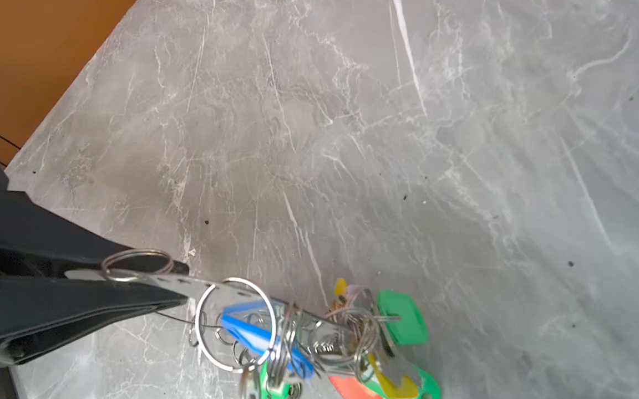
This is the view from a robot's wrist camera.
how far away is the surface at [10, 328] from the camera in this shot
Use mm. 99 millimeters
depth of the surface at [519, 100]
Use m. 0.268 meters
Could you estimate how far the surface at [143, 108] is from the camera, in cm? 41.6 centimeters
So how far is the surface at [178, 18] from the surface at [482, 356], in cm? 48.1 centimeters
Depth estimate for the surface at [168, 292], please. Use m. 0.141 meters
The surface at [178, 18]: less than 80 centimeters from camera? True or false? true
